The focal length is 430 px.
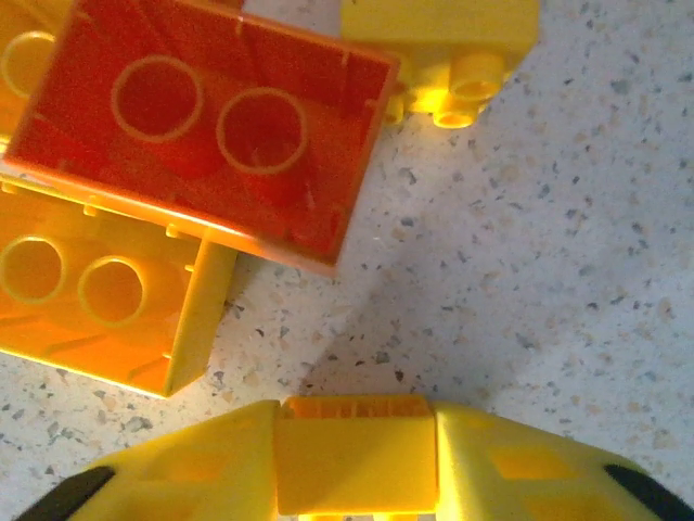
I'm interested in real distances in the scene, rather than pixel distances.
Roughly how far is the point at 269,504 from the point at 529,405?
0.06 meters

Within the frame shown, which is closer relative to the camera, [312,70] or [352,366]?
[312,70]

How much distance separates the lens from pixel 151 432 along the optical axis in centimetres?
9.9

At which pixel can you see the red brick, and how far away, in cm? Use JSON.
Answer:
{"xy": [207, 130], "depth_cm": 6.6}

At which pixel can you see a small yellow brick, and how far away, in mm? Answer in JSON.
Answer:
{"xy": [357, 454], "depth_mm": 78}

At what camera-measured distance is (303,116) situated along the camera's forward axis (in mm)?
61

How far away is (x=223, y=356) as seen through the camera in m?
0.10

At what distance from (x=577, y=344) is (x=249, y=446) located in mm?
75

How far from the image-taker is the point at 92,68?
0.216 feet

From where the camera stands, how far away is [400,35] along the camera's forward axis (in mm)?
67

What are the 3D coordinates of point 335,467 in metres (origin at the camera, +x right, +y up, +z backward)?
(-0.002, -0.037, -0.078)

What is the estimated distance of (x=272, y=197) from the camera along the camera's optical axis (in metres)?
0.07

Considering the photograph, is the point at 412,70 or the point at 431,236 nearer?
the point at 412,70

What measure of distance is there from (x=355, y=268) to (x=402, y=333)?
0.02 metres

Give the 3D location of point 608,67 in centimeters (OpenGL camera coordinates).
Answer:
(6.0, 4.5, -9.7)

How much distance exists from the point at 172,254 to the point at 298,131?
0.124 feet

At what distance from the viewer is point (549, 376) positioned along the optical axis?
9.7 cm

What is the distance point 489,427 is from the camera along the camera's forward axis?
76 millimetres
